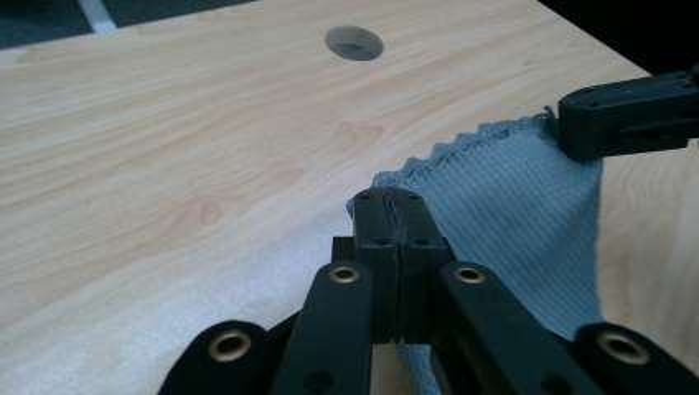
depth from camera for the spot at pixel (35, 302)
I need it in cm. Roughly is fine.
16 centimeters
Please tell me the depth of the spot at pixel (327, 101) as seen from the camera. I need it in cm. Roughly is fine.
26 centimeters
is the spot at pixel (30, 125) further away than 10 centimeters from cam
Yep
